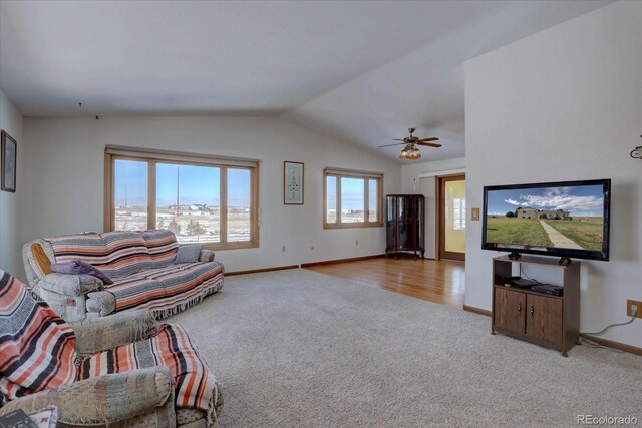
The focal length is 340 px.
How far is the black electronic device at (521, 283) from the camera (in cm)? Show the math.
Endpoints: (504, 278), (536, 284)
True size ~ 29.2 cm
Size in the image = sqrt((536 - 504)**2 + (284 - 278)**2) = 33 px
Distance = focal length * true size / size in the image = 340 * 29.2 / 33 = 300.8 cm
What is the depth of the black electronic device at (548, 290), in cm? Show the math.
Endpoints: (530, 286), (562, 293)
True size ~ 26.5 cm
Size in the image = sqrt((562 - 530)**2 + (293 - 286)**2) = 33 px
Distance = focal length * true size / size in the image = 340 * 26.5 / 33 = 273.0 cm
